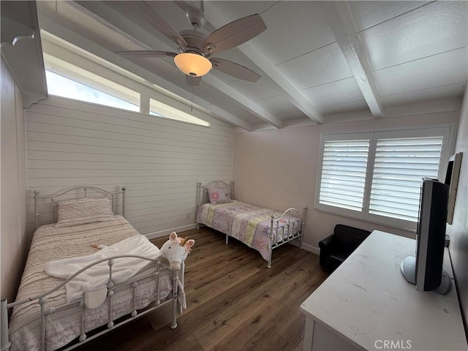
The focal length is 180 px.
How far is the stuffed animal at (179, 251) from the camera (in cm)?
156.0
